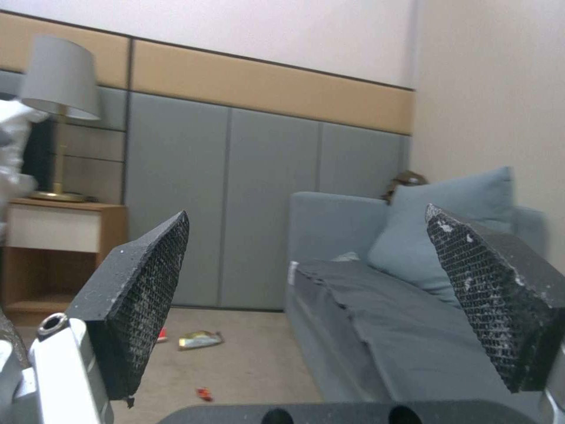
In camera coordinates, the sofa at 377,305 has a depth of 0.834 metres.
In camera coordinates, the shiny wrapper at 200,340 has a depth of 1.289 metres.
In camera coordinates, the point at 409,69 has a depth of 1.889 metres.
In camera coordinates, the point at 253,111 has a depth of 1.688 metres.
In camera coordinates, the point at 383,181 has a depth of 1.834 metres.
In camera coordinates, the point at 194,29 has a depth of 1.659 metres.
